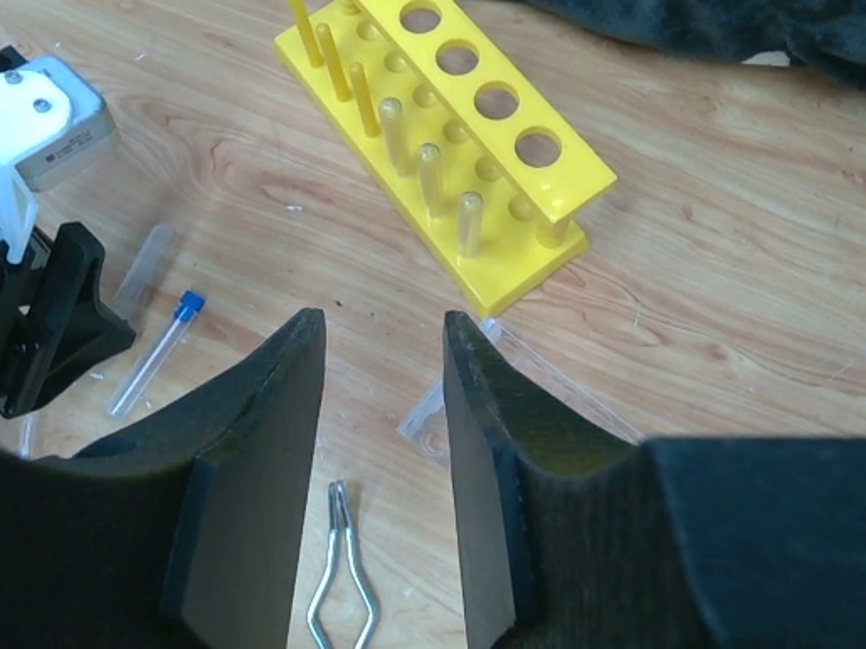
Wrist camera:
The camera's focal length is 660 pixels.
To line up with the gripper, the yellow holed tube rack seen at (506, 211) should be shifted sideways, as seen in the image, to the left.
Measured against the blue cap seen at (192, 303), the yellow holed tube rack seen at (506, 211) falls to the right in the image.
